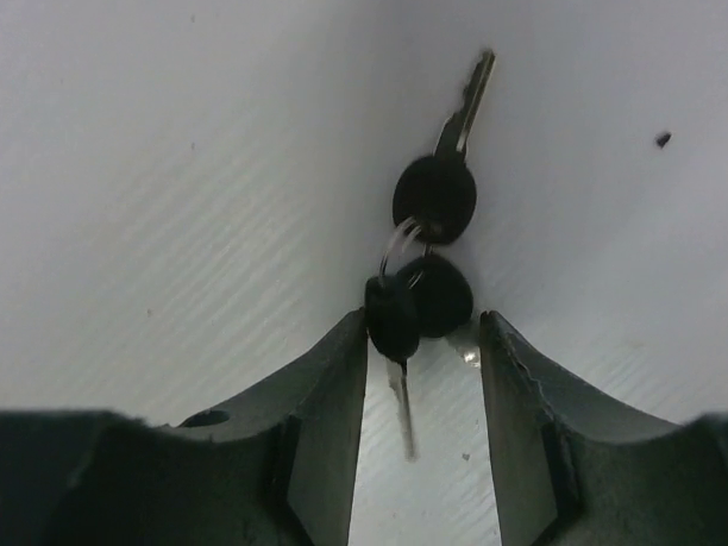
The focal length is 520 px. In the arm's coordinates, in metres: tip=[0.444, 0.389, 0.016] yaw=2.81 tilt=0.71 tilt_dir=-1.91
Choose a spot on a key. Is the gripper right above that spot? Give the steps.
Key: at (439, 284)
Where the gripper would land: (422, 320)
Offset right in the image ~ 0.004 m
Offset up in the image ~ 0.012 m
Image right, in the arm's axes = (cos(yaw), sin(yaw)) = (cos(2.81), sin(2.81)) = (-0.946, 0.326)
Image up, in the arm's axes = (-sin(yaw), cos(yaw)) = (-0.326, -0.946)
Move = offset right * image right + offset up * image up = 0.004 * (-0.946, 0.326) + 0.012 * (-0.326, -0.946) = (-0.008, -0.010) m
Goal = tip + move = (0.444, 0.389) + (-0.008, -0.010) = (0.436, 0.379) m
Length of the move = sqrt((-0.008)**2 + (-0.010)**2) = 0.013 m
Lined up (within 0.02 m)? 0.013 < 0.02, so yes
